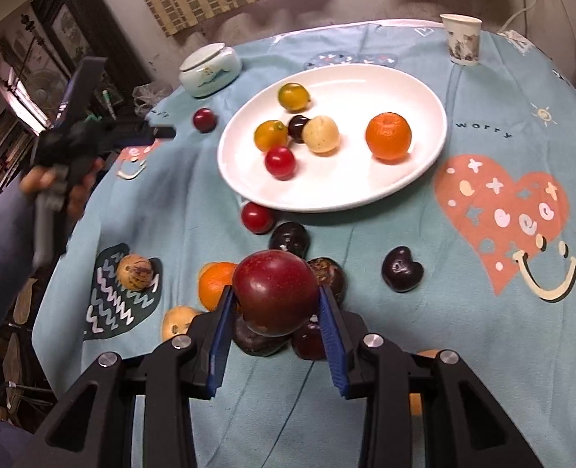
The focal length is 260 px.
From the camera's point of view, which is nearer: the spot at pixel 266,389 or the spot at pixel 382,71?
The spot at pixel 266,389 is closest.
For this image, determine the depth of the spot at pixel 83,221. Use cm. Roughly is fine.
Depth: 39cm.
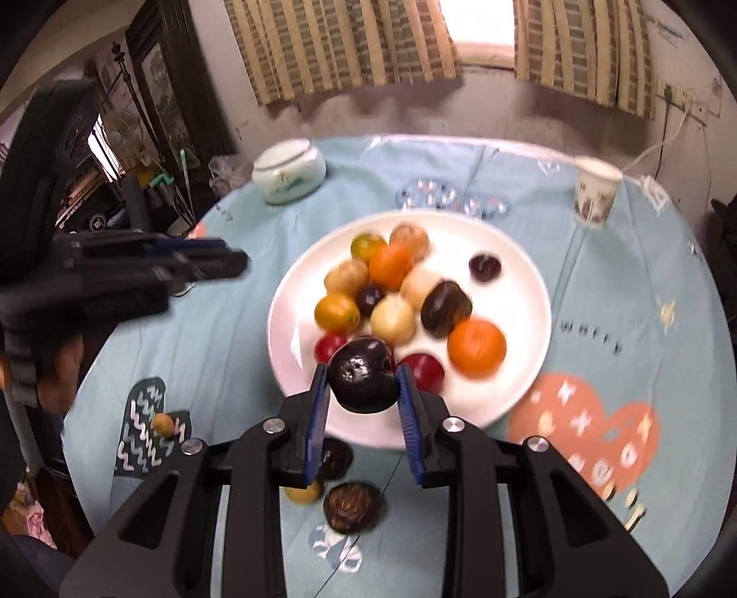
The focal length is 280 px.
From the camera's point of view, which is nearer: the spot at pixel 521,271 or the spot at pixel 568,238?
The spot at pixel 521,271 is closest.
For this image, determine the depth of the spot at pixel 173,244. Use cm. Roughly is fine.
Depth: 15cm.
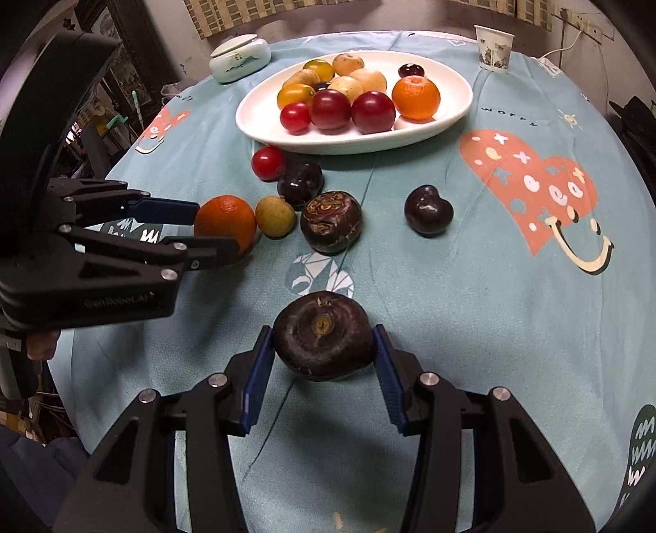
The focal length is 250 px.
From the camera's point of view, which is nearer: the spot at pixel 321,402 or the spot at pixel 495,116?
The spot at pixel 321,402 is closest.
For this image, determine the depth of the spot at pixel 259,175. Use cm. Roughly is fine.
Depth: 20cm.
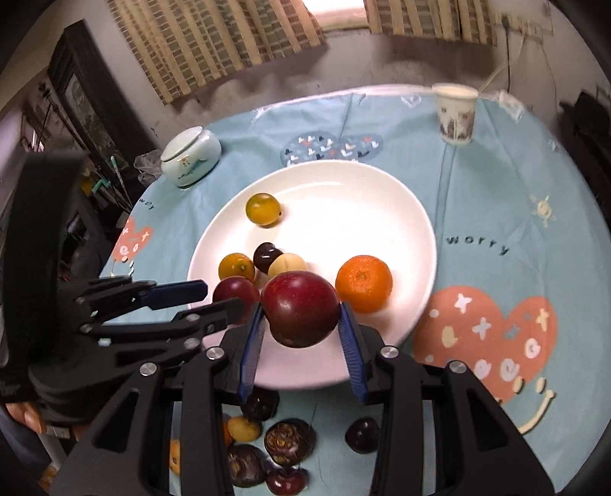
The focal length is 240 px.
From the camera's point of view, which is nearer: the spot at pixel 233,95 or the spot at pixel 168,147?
The spot at pixel 168,147 is closest.
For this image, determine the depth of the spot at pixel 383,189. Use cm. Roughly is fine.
Depth: 23cm.
